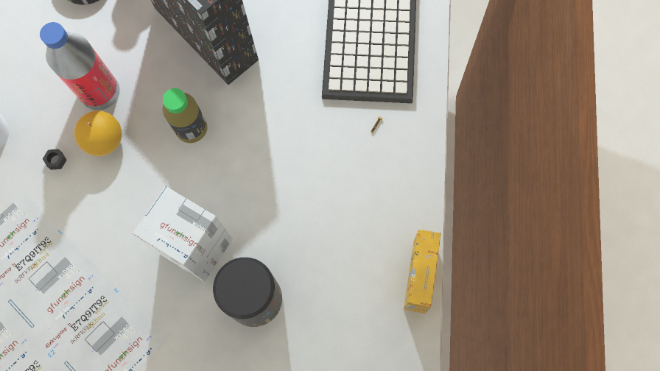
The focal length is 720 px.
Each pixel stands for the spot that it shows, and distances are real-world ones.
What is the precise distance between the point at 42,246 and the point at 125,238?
0.115 m

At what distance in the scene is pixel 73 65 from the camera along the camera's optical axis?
36.34 inches

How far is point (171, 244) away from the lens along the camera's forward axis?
2.806 feet

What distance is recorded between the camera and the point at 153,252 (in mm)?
986

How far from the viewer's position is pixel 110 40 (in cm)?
107.9

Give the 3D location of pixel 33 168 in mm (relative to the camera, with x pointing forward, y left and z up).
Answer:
(1025, 421, 25)

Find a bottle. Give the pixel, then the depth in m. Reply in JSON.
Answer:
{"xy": [184, 115], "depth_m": 0.951}

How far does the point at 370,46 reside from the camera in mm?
1049

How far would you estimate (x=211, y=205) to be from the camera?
3.288 feet

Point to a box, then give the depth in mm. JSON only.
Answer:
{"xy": [183, 233], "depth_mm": 859}

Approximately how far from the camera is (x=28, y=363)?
3.111 feet

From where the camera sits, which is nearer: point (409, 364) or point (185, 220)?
point (185, 220)

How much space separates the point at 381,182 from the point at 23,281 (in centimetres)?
50.5

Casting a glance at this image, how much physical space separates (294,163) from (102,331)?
343mm

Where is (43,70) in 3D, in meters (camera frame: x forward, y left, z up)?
(1.068, 0.425, 0.171)

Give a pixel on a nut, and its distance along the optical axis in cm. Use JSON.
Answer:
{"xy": [51, 155], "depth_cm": 102.3}

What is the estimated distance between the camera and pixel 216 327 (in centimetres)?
95.5

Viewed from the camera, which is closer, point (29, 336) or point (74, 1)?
point (29, 336)

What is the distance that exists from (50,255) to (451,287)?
3.803 ft

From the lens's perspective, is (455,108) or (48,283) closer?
(48,283)
